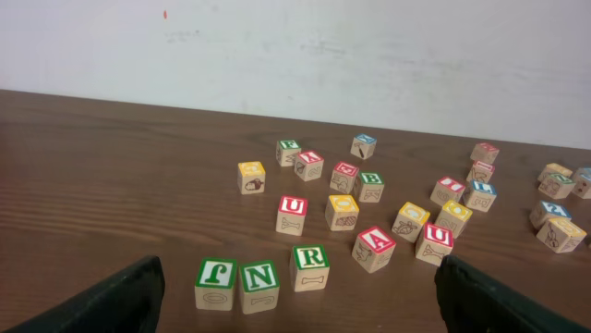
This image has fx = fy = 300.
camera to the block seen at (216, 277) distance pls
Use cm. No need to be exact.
Roughly 25 cm.
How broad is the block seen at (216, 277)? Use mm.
Roughly 30 mm.
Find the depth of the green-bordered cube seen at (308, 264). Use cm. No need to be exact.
Roughly 27 cm.
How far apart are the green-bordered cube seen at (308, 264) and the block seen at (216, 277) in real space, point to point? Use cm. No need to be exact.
Roughly 8 cm.
